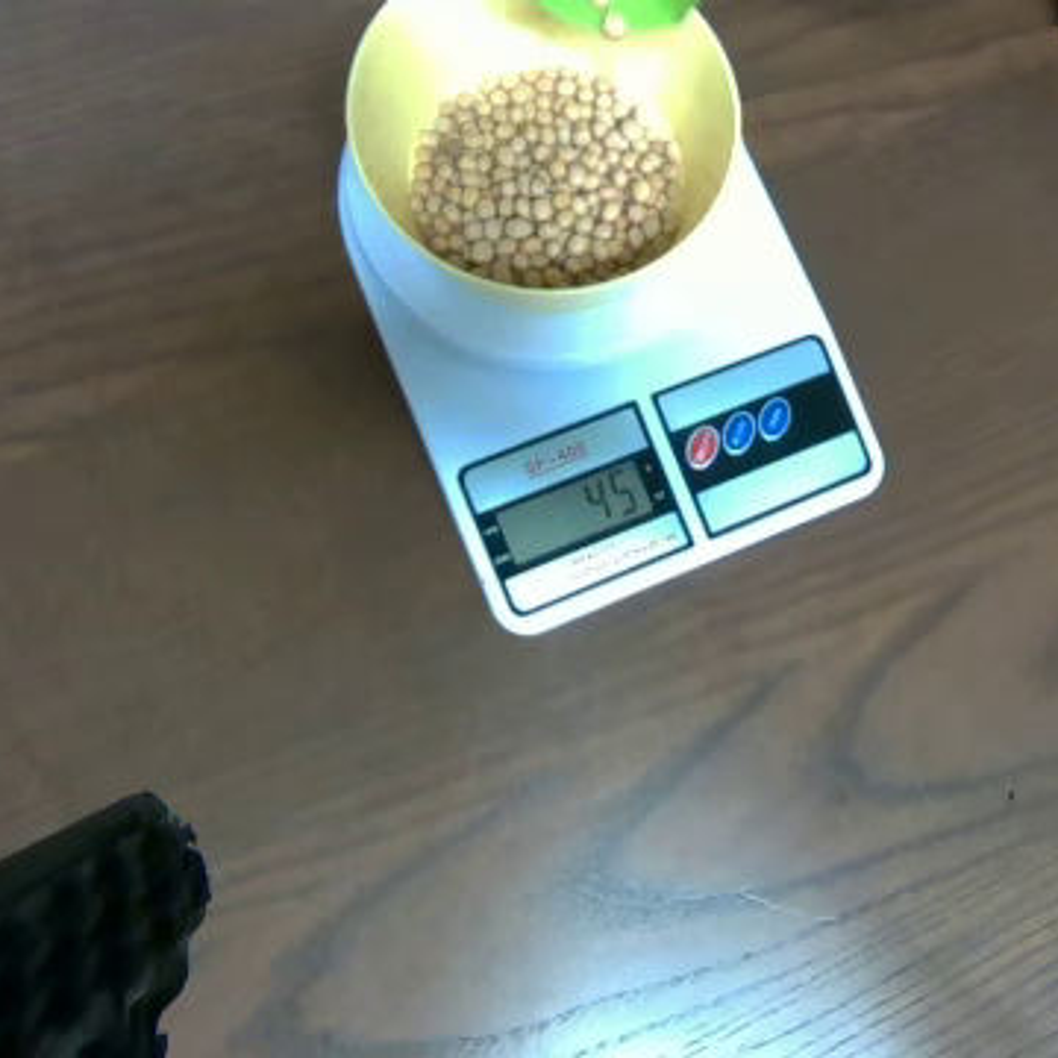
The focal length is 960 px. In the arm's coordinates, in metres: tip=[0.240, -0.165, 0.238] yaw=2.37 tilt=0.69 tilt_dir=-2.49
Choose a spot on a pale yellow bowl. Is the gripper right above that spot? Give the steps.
Pale yellow bowl: pixel (442, 72)
Where the gripper would land: (568, 780)
Gap right in the picture ≈ -0.050 m
Gap up in the picture ≈ 0.231 m
Picture right, in the arm's axes = (cos(yaw), sin(yaw)) = (cos(2.37), sin(2.37)) = (-0.717, 0.697)
Picture up, in the arm's axes = (-sin(yaw), cos(yaw)) = (-0.697, -0.717)
Move = gap right · picture right + gap up · picture up = -0.050 · (-0.717, 0.697) + 0.231 · (-0.697, -0.717) = (-0.125, -0.200) m
Target = tip + move = (0.240, -0.165) + (-0.125, -0.200) = (0.115, -0.365) m
Distance to move = √((-0.125)² + (-0.200)²) = 0.236 m
Lined up (within 0.02 m)? 0.236 ≥ 0.02, so no
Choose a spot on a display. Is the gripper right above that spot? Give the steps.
Display: pixel (603, 501)
Where the gripper would land: (568, 780)
Gap right in the picture ≈ 0.009 m
Gap up in the picture ≈ 0.095 m
Picture right, in the arm's axes = (cos(yaw), sin(yaw)) = (cos(2.37), sin(2.37)) = (-0.717, 0.697)
Picture up, in the arm's axes = (-sin(yaw), cos(yaw)) = (-0.697, -0.717)
Move = gap right · picture right + gap up · picture up = 0.009 · (-0.717, 0.697) + 0.095 · (-0.697, -0.717) = (-0.073, -0.062) m
Target = tip + move = (0.240, -0.165) + (-0.073, -0.062) = (0.167, -0.227) m
Distance to move = √((-0.073)² + (-0.062)²) = 0.096 m
Lined up (within 0.02 m)? 0.096 ≥ 0.02, so no
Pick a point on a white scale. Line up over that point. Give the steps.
White scale: pixel (642, 424)
Where the gripper would land: (568, 780)
Gap right in the picture ≈ 0.022 m
Gap up in the picture ≈ 0.122 m
Picture right, in the arm's axes = (cos(yaw), sin(yaw)) = (cos(2.37), sin(2.37)) = (-0.717, 0.697)
Picture up, in the arm's axes = (-sin(yaw), cos(yaw)) = (-0.697, -0.717)
Move = gap right · picture right + gap up · picture up = 0.022 · (-0.717, 0.697) + 0.122 · (-0.697, -0.717) = (-0.101, -0.072) m
Target = tip + move = (0.240, -0.165) + (-0.101, -0.072) = (0.139, -0.237) m
Distance to move = √((-0.101)² + (-0.072)²) = 0.124 m
Lined up already (within 0.02 m)? 0.124 ≥ 0.02, so no
